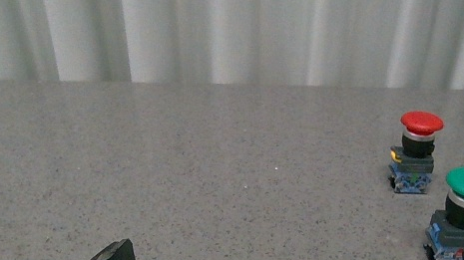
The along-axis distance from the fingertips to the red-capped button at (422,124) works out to 25.2 centimeters.
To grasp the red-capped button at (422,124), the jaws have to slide right.
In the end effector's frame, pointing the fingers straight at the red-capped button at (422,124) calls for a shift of 14.2 centimeters right and 8.1 centimeters down.
